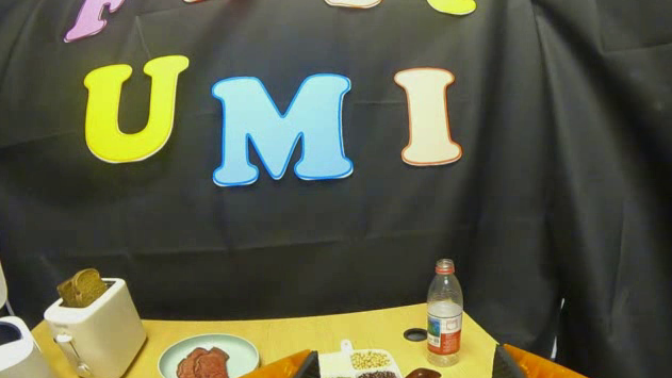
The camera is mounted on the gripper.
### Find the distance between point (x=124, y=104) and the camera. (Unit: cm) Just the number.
78.3

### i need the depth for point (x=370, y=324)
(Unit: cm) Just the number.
70.1

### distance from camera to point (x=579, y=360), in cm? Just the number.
57.9

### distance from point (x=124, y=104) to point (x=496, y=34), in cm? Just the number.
110.2

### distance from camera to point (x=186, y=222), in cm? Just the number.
82.0

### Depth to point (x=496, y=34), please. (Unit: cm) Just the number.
87.3

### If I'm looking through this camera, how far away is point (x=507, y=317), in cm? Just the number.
78.2

